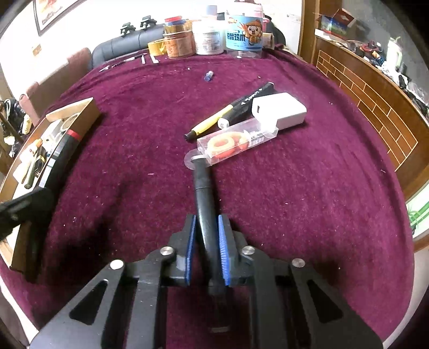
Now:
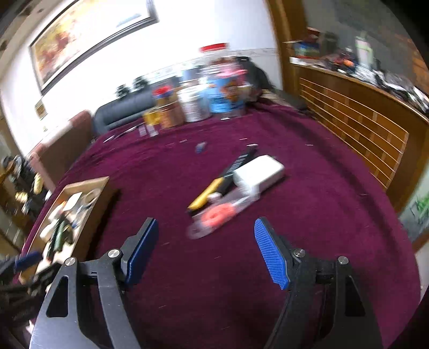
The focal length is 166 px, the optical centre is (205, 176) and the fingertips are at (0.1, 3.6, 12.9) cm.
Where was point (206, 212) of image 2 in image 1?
[210, 139]
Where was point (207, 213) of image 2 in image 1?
[211, 140]
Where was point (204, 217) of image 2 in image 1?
[206, 144]
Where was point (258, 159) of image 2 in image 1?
[279, 94]
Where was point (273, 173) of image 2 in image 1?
[295, 114]
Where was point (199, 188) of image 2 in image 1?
[199, 115]
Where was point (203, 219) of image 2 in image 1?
[206, 147]
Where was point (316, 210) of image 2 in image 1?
[337, 170]
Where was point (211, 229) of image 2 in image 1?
[215, 160]
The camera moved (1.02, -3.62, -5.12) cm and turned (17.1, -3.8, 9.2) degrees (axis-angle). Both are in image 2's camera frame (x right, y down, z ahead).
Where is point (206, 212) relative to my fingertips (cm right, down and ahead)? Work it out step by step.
In image 1: (210, 139)
Lens distortion: small
With the camera's turn undone = (210, 139) rotated by (-17.1, 3.8, -9.2) degrees = (219, 188)
Parallax in y = 188 - 212 = -24 px
Pixels from centre = 188 - 176 = 12 px
Depth = (focal length * move down - pixels from centre * move ahead) / parallax = (166 * (-3.62) - 12 * (-5.12)) / (-24) = (-600.92 - (-61.44)) / (-24) = -539.48 / (-24) = 22.5 cm
Right of the camera = (x - centre x) * depth / focal length = (206 - 205) * 22.5 / 166 = 0.1 cm
Down from the camera = (y - centre y) * depth / focal length = (212 - 176) * 22.5 / 166 = 4.9 cm
From the fingertips = (right, down, depth) - fingertips = (0.1, 4.9, 22.5) - (0.1, 3.6, 12.9) = (0.0, 1.3, 9.6) cm
Would the fingertips close on that exact spot? no
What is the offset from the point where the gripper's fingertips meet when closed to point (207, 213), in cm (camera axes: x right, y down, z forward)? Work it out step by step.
In image 1: (211, 140)
Lens distortion: small
With the camera's turn undone = (211, 140) rotated by (-17.1, 3.8, -9.2) degrees = (220, 189)
Parallax in y = 189 - 213 = -24 px
Pixels from centre = 189 - 176 = 13 px
Depth = (focal length * move down - pixels from centre * move ahead) / parallax = (166 * (-3.62) - 13 * (-5.12)) / (-24) = (-600.92 - (-66.56)) / (-24) = -534.36 / (-24) = 22.3 cm
Right of the camera ~ 0.2 cm
Down from the camera ~ 5.1 cm
From the fingertips = (right, down, depth) - fingertips = (0.2, 5.1, 22.3) - (0.1, 3.6, 12.9) = (0.1, 1.5, 9.4) cm
Would the fingertips close on that exact spot? no
